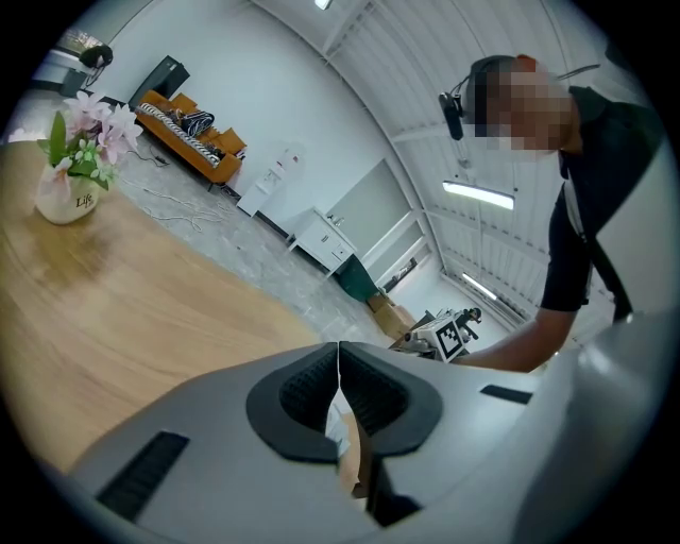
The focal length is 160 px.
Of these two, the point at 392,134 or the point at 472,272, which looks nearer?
the point at 392,134

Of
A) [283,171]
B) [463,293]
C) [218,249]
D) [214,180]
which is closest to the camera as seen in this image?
[218,249]

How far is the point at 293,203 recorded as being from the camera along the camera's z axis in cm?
261.5

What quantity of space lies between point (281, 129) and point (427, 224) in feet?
13.159

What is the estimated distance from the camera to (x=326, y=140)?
2.266 metres

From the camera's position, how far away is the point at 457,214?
2872 mm

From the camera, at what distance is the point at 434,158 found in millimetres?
2246

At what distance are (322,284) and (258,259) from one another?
120.0 centimetres

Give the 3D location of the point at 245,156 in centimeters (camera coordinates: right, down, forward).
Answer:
(-141.7, -169.4, 197.2)

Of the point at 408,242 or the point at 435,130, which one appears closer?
the point at 435,130

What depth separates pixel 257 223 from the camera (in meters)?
2.221

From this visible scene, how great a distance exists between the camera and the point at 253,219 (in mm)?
2220

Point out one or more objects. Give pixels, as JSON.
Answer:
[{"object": "flower vase", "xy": [66, 193]}]

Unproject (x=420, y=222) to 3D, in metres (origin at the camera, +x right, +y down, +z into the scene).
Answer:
(2.162, -1.171, 3.883)

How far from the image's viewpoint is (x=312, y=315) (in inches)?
59.84

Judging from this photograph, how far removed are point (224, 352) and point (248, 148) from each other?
9.342 feet

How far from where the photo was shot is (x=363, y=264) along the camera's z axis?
394.2cm

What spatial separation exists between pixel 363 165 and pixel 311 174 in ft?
3.346
